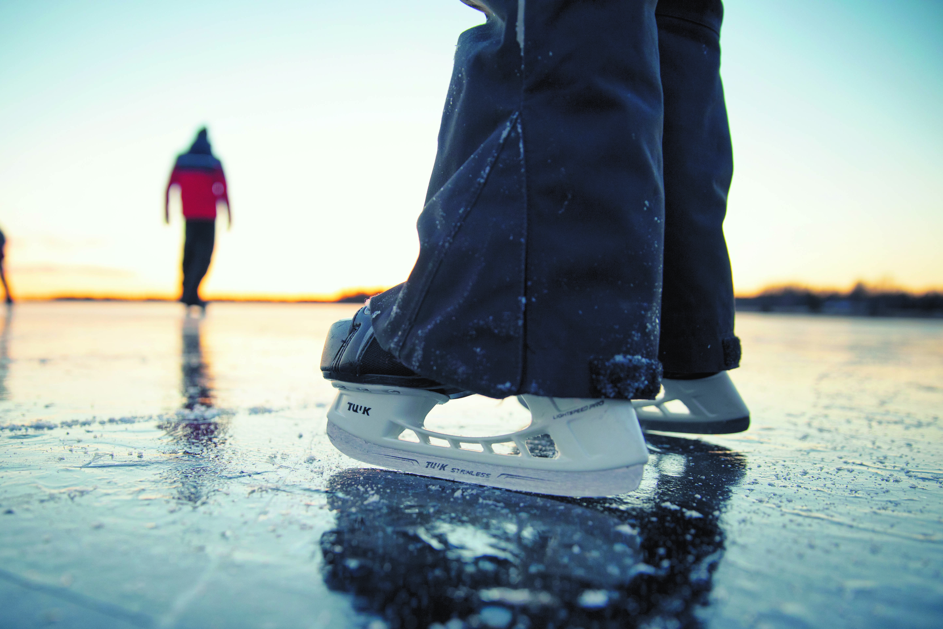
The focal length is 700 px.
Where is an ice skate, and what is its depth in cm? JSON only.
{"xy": [493, 459], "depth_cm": 57.5}
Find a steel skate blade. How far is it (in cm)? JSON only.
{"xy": [489, 469], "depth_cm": 57.5}
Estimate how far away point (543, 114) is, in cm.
51.5
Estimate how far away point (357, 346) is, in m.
0.637
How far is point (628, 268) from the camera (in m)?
0.518
